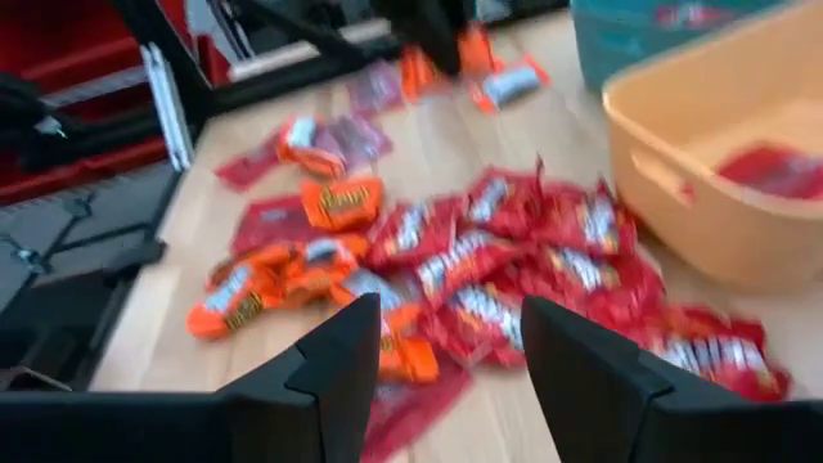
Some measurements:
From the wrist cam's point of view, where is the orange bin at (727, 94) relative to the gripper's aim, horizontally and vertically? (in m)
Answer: right 0.211, then up 0.045
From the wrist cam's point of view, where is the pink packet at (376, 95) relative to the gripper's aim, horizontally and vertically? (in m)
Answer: left 0.057, then up 0.035
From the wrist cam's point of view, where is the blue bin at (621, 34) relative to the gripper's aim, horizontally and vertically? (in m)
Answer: right 0.155, then up 0.089
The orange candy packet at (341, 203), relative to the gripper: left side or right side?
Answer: left
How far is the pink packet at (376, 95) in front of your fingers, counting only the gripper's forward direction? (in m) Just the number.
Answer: 0.435
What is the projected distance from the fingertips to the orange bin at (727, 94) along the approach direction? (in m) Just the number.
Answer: 0.214
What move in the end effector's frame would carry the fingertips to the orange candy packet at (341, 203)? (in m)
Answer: left 0.071, then down 0.043, then forward 0.240
